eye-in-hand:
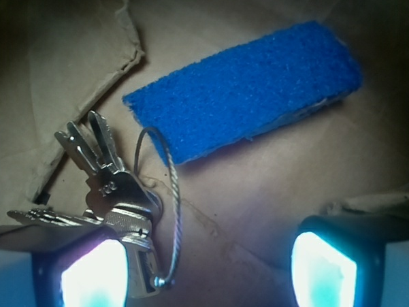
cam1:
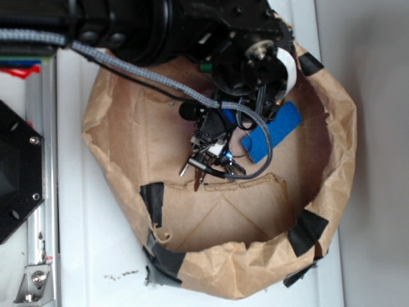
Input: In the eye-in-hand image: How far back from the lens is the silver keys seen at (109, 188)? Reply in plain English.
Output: The depth of the silver keys seen at (109, 188) is 8 centimeters.
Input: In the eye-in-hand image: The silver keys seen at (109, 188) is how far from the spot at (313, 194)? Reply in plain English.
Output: The straight-line distance between the spot at (313, 194) and the silver keys seen at (109, 188) is 8 centimeters.
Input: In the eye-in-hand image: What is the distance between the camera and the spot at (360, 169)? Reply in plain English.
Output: The camera is separated from the spot at (360, 169) by 8 centimeters.
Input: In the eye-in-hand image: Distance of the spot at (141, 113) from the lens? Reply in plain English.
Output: From the lens, the spot at (141, 113) is about 7 centimeters away.
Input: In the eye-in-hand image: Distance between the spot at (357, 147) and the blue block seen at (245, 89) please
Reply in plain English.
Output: Straight-line distance, the spot at (357, 147) to the blue block seen at (245, 89): 5 centimeters.
